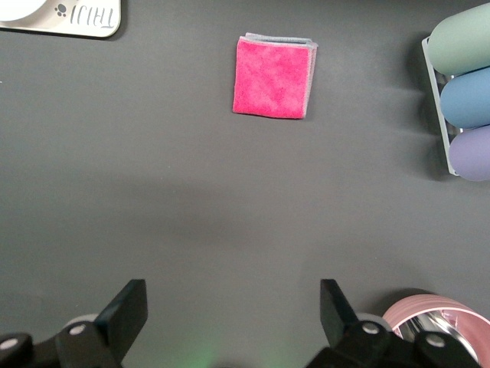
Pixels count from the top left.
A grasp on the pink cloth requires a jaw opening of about 119 mm.
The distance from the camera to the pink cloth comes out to 467 mm.
